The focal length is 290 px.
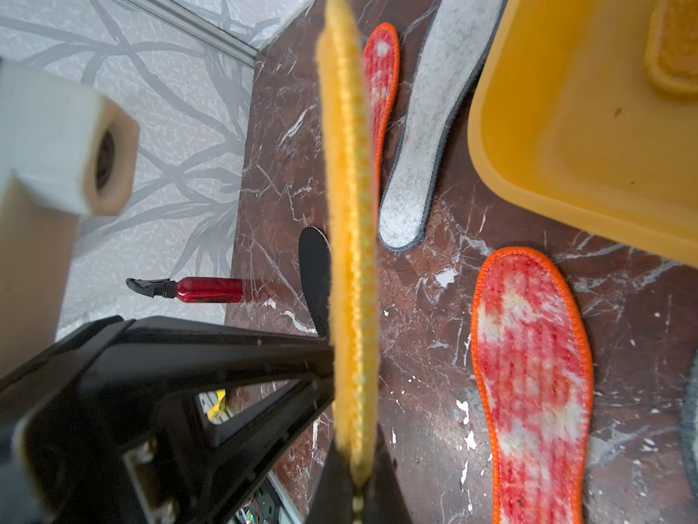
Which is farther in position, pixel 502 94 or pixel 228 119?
pixel 228 119

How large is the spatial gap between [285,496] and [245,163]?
58.0cm

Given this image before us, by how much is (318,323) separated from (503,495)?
0.247 meters

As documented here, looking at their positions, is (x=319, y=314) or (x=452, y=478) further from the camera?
(x=319, y=314)

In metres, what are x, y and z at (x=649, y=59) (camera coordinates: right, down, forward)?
(0.166, -0.104, 0.160)

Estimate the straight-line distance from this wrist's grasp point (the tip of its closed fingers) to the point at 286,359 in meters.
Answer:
0.033

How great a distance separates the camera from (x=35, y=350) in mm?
92

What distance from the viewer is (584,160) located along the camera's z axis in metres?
0.185

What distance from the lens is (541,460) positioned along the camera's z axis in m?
0.187

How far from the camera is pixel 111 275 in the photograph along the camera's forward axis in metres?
0.613

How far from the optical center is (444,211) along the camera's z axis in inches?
10.47

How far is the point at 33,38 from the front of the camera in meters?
0.507

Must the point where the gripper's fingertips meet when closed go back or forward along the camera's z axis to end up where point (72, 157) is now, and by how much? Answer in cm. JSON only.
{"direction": "back", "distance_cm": 2.1}

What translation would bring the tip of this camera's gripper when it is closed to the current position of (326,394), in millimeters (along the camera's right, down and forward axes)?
(-11, -3, 20)

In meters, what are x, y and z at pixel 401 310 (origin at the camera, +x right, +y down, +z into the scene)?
(0.053, 0.045, 0.294)

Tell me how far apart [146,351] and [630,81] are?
272mm

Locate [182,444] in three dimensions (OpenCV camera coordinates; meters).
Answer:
(-0.051, 0.053, 0.092)

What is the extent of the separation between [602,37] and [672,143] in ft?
0.250

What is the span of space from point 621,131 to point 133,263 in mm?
775

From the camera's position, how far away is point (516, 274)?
208mm

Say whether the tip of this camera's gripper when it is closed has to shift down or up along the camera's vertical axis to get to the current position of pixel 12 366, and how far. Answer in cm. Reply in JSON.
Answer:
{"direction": "up", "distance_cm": 2.4}

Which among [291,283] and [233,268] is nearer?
[291,283]

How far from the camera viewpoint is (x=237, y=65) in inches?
27.69

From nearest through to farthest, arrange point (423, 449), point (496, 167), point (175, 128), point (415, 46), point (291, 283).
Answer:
point (496, 167)
point (423, 449)
point (415, 46)
point (291, 283)
point (175, 128)

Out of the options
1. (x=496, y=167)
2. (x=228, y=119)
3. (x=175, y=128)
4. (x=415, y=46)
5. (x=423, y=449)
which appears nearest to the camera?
(x=496, y=167)

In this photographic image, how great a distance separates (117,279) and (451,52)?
707mm

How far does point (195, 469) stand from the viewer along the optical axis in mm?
96
